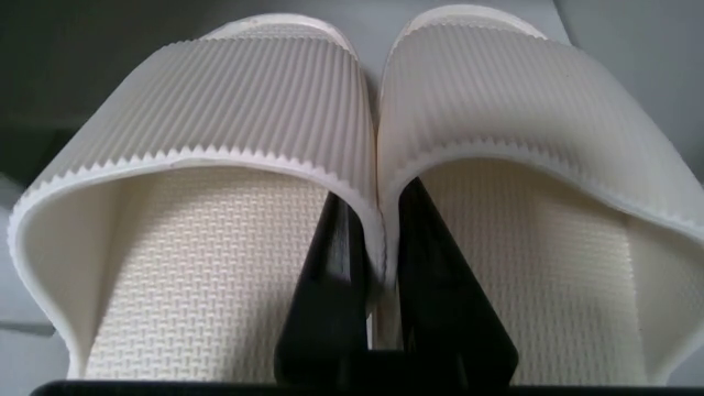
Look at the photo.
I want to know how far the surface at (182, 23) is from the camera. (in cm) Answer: 24.7 centimetres.
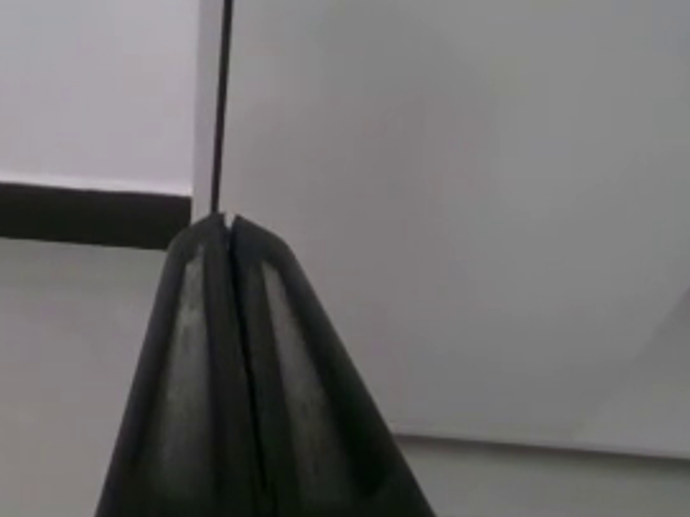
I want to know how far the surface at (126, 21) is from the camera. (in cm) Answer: 56.6 centimetres.
